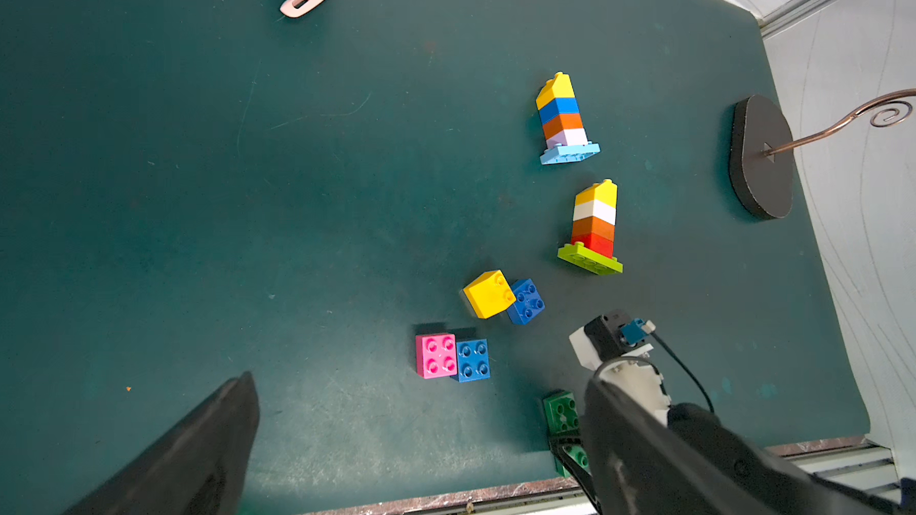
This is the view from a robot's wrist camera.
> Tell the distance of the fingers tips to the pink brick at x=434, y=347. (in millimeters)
215 mm
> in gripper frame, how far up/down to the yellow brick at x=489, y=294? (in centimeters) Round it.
12 cm down
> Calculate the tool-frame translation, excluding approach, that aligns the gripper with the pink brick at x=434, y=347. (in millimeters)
12 mm to the right and 149 mm down
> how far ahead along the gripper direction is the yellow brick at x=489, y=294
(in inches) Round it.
7 in
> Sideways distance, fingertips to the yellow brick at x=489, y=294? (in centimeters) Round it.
6 cm to the right
